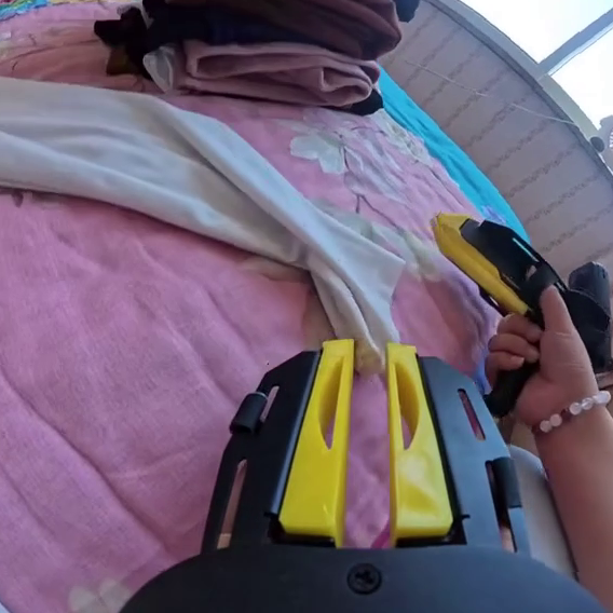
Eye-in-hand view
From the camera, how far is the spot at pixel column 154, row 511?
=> Estimated at 104 mm.
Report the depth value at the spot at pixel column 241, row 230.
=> I'd estimate 190 mm.
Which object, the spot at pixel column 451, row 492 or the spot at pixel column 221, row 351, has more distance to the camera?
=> The spot at pixel column 221, row 351 is further.
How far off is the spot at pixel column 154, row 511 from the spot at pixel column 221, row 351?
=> Straight line: 84 mm.
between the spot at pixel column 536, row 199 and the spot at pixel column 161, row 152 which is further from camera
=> The farther one is the spot at pixel column 536, row 199.
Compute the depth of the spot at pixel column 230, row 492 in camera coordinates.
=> It's about 67 mm away.
